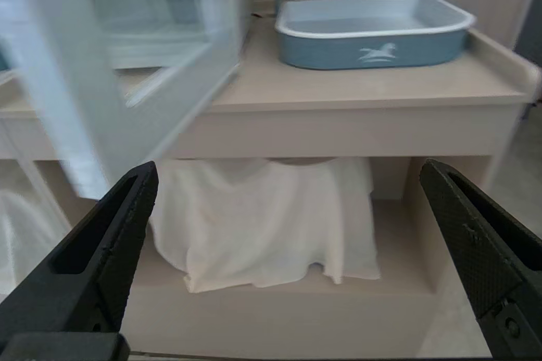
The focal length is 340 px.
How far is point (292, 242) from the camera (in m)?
0.79
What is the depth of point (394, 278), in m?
0.83
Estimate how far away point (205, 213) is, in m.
0.79
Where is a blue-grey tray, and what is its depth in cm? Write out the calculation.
Pixel: (371, 38)
Edges: (277, 35), (467, 35)
Apparent size = 467 − 277 = 190 px
True size ≈ 32.3 cm
Depth = focal length × true size ÷ apparent size = 340 × 32.3 ÷ 190 = 57.8 cm
